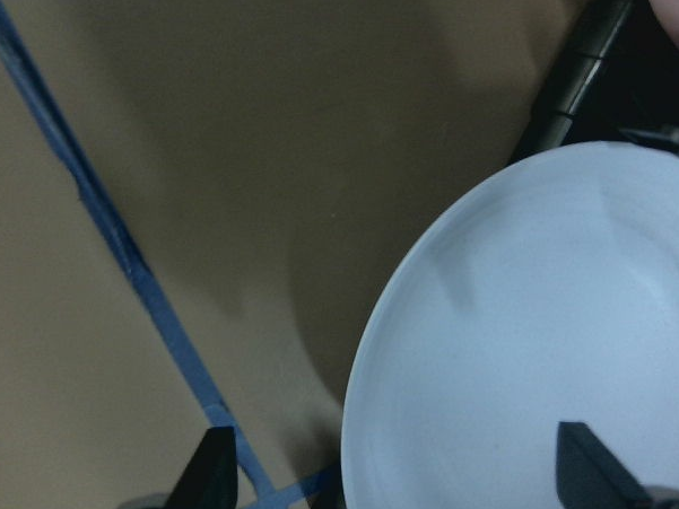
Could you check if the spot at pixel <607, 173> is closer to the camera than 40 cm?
yes
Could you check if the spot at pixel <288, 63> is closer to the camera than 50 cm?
yes
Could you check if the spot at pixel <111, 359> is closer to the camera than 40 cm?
yes
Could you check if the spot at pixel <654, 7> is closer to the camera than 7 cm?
no
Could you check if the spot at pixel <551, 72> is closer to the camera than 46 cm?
yes
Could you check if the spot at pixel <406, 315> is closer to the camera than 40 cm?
yes
